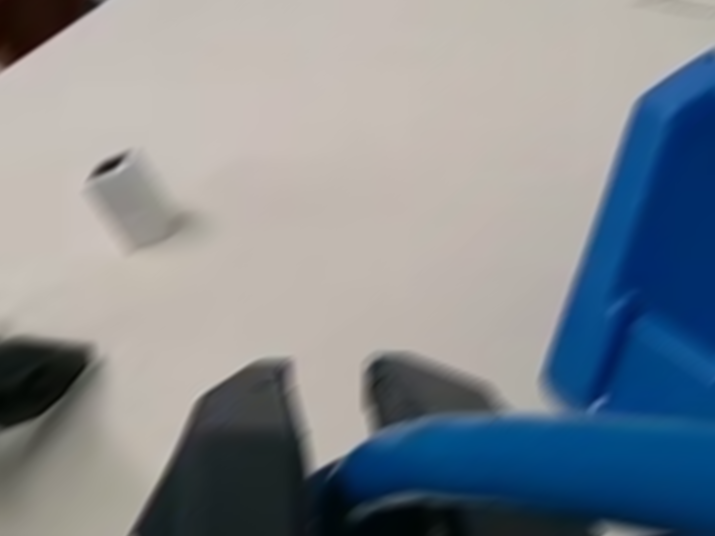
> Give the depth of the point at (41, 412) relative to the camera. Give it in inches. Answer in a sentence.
The point at (41, 412) sits 13.3 in from the camera.
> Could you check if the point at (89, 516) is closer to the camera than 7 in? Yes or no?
No
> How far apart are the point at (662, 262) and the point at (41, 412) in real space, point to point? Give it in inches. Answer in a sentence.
The direct distance between the point at (662, 262) and the point at (41, 412) works out to 8.7 in.
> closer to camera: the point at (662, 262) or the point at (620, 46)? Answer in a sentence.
Depth-wise, of the point at (662, 262) and the point at (620, 46), the nearer is the point at (662, 262).
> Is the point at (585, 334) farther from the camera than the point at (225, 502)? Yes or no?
Yes
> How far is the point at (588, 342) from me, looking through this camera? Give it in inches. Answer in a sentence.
The range from the camera to the point at (588, 342) is 7.7 in.
